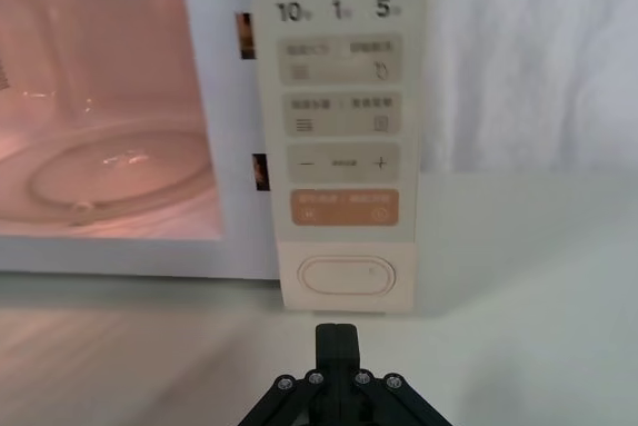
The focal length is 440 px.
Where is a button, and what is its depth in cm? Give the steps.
Location: (345, 276)
Opposite edges: (298, 275), (395, 275)
Size in the image = 395 - 298 = 97 px
Real size: about 6.0 cm
Distance from the camera = focal length * real size / size in the image = 440 * 6.0 / 97 = 27.2 cm
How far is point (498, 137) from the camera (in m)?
0.566
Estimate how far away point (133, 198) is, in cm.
35.0
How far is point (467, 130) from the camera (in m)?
0.570
